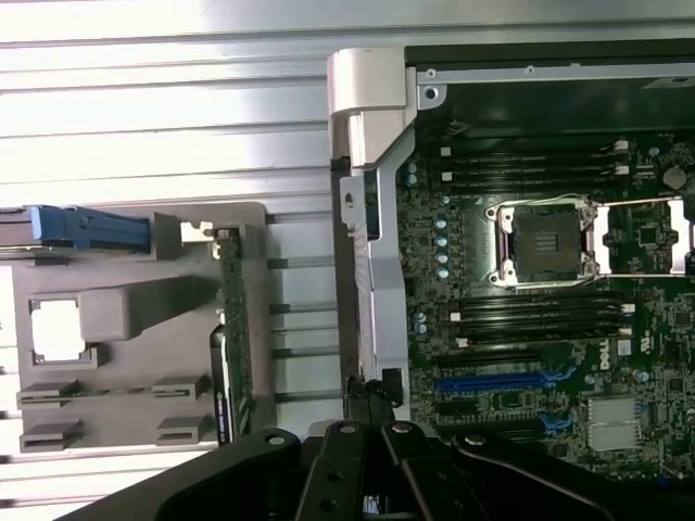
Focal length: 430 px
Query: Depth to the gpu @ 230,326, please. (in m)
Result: Roughly 0.303m.
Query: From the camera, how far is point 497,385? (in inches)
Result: 14.4in, roughly.
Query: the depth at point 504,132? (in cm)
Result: Somewhere near 34.7cm.
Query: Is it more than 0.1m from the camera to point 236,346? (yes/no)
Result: Yes
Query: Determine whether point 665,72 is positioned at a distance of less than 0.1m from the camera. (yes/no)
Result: No
